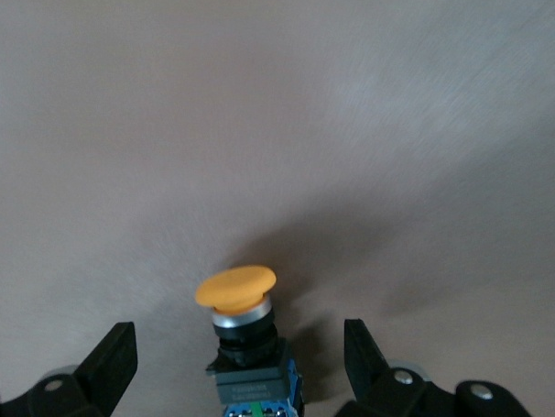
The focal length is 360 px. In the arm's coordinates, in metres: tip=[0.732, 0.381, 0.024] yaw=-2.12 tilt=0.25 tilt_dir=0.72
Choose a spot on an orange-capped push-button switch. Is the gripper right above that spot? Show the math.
Orange-capped push-button switch: pixel (244, 340)
Going straight down, the gripper lands at: (240, 327)
Error right in the picture ≈ 0.002 m
Error up in the picture ≈ -0.006 m
Picture right, in the arm's axes = (cos(yaw), sin(yaw)) = (cos(-2.12), sin(-2.12)) = (-0.522, -0.853)
Picture up, in the arm's axes = (-sin(yaw), cos(yaw)) = (0.853, -0.522)
Move = error right · picture right + error up · picture up = 0.002 · (-0.522, -0.853) + (-0.006) · (0.853, -0.522) = (-0.006, 0.001) m
Goal = tip + move = (0.732, 0.381) + (-0.006, 0.001) = (0.726, 0.382) m
Distance to move = √((-0.006)² + 0.001²) = 0.006 m
Lined up (within 0.02 m)? 0.006 < 0.02, so yes
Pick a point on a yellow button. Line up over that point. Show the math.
Yellow button: pixel (235, 288)
Going straight down, the gripper lands at: (240, 327)
Error right in the picture ≈ -0.002 m
Error up in the picture ≈ 0.019 m
Picture right, in the arm's axes = (cos(yaw), sin(yaw)) = (cos(-2.12), sin(-2.12)) = (-0.522, -0.853)
Picture up, in the arm's axes = (-sin(yaw), cos(yaw)) = (0.853, -0.522)
Move = error right · picture right + error up · picture up = -0.002 · (-0.522, -0.853) + 0.019 · (0.853, -0.522) = (0.017, -0.008) m
Goal = tip + move = (0.732, 0.381) + (0.017, -0.008) = (0.749, 0.373) m
Distance to move = √(0.017² + (-0.008)²) = 0.019 m
Lined up to begin with (within 0.02 m)? 0.019 < 0.02, so yes
